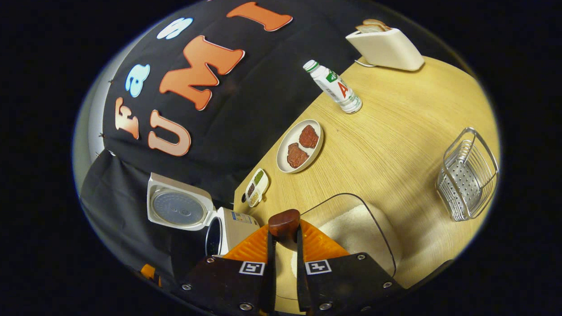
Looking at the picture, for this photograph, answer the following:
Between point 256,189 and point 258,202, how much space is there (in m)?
0.06

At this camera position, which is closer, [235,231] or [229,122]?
[235,231]

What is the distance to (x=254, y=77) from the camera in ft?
1.74

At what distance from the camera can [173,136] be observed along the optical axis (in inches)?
25.59

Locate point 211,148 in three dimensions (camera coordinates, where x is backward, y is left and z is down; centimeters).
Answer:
(-76.3, 40.0, -6.3)

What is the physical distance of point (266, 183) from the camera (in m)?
0.54

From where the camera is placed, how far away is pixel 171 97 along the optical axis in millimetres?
495

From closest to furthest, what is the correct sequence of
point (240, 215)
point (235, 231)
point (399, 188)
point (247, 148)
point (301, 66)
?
point (399, 188) < point (235, 231) < point (240, 215) < point (301, 66) < point (247, 148)

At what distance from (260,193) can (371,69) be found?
26.97 inches

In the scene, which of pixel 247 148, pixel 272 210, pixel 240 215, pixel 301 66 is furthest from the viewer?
pixel 247 148

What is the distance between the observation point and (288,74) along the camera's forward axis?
1.773 feet

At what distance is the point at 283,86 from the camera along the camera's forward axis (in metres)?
0.58

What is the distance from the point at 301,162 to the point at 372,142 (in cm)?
21.8

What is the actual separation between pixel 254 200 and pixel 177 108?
63.1 centimetres

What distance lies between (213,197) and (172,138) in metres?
0.65

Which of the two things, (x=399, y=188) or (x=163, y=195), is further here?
(x=163, y=195)

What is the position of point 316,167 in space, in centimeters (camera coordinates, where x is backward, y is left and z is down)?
(-38.7, -9.8, 2.9)

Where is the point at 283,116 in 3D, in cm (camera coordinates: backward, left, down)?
(-69.7, -1.4, -23.5)

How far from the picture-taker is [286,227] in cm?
11.1

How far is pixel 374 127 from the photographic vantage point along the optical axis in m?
0.28

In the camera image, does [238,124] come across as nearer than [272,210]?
No

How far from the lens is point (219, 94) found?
556 millimetres

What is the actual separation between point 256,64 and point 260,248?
668 millimetres
